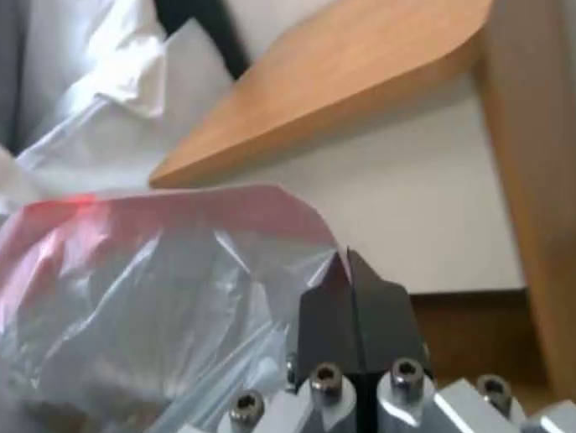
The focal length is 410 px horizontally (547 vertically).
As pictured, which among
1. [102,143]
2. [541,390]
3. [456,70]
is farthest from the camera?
[102,143]

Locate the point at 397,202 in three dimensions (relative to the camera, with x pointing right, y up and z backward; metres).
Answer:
(0.089, 0.008, -0.325)

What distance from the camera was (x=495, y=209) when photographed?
0.29 meters

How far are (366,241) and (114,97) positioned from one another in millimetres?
379

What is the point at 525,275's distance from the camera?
298 millimetres

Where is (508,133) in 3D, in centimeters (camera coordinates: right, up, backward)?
(14.4, 4.1, -25.8)

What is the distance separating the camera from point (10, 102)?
23.28 inches

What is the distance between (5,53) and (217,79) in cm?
28.6

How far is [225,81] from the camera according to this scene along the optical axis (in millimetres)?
704

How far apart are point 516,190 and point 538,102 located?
0.310 feet

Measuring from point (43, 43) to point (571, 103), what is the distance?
70.1 centimetres

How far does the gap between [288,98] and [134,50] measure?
1.057 feet

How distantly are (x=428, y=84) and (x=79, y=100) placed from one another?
1.660 ft

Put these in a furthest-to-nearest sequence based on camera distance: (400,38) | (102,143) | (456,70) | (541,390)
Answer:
(102,143), (541,390), (400,38), (456,70)

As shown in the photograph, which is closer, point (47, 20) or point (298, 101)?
point (298, 101)

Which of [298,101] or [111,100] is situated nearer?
[298,101]

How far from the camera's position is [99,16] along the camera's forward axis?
606 millimetres

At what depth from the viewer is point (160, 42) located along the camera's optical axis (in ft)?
2.11

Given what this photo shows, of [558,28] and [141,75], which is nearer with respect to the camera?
[558,28]

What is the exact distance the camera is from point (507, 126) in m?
0.26

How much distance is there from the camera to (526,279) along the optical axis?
0.981 ft

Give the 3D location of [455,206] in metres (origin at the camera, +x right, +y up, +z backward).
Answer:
(0.127, 0.006, -0.300)

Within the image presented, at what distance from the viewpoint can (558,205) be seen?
14.15 inches
